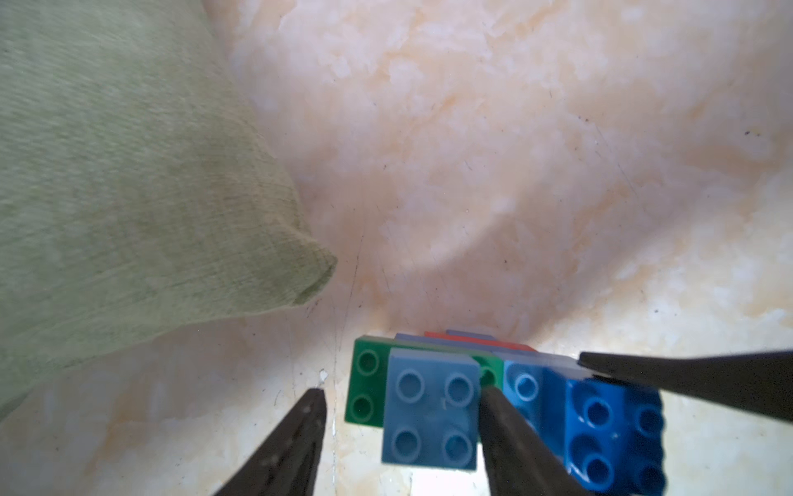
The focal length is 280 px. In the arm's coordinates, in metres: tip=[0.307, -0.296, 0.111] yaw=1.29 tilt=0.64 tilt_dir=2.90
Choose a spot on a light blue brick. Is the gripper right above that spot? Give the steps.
Light blue brick: at (430, 411)
Spot straight below the gripper: (401, 402)
Offset right in the picture ≈ 0.009 m
Offset up in the picture ≈ 0.000 m
Picture right, in the arm's axes = (cos(yaw), sin(yaw)) = (cos(1.29), sin(1.29)) = (0.277, 0.961)
Picture up, in the arm's axes = (-sin(yaw), cos(yaw)) = (-0.961, 0.277)
Move = offset right × picture right + offset up × picture up = 0.009 × (0.277, 0.961) + 0.000 × (-0.961, 0.277) = (0.002, 0.009) m
Target = tip + move = (0.307, -0.296) + (0.002, 0.009) = (0.309, -0.287) m
Length of the move = √(0.002² + 0.009²) = 0.009 m
Lined up (within 0.02 m)? 0.009 < 0.02, so yes
